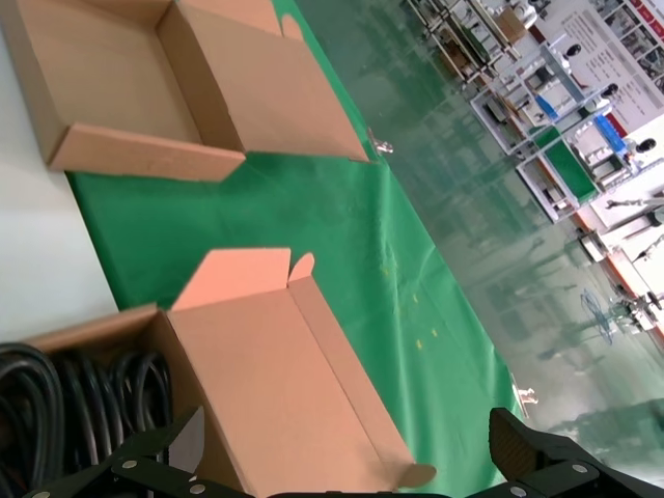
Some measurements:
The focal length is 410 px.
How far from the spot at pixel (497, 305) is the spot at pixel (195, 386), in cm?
253.6 cm
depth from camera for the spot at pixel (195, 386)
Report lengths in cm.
27.6 cm
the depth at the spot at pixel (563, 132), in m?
4.279 m
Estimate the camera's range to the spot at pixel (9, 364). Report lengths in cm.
19.6 cm
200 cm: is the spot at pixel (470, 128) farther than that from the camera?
Yes
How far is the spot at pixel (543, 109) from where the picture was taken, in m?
4.481 m
